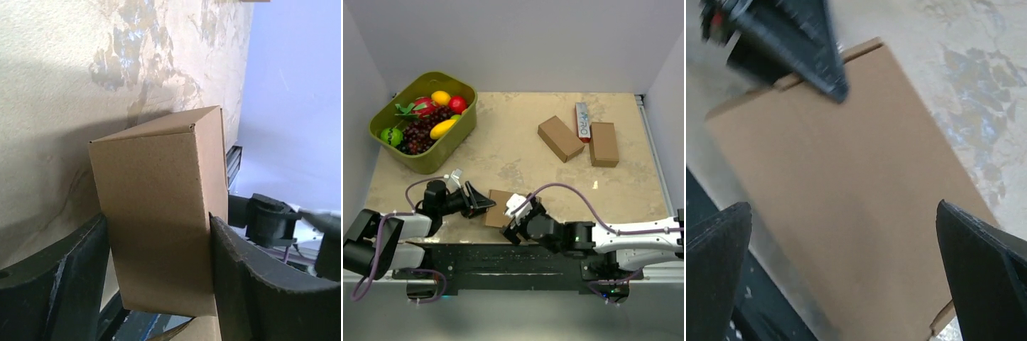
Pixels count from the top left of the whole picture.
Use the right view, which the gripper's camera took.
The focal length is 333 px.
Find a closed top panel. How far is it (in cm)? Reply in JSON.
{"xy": [847, 190], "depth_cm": 20.1}
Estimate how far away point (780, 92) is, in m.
0.201
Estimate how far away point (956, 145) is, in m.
0.312
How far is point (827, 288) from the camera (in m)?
0.185
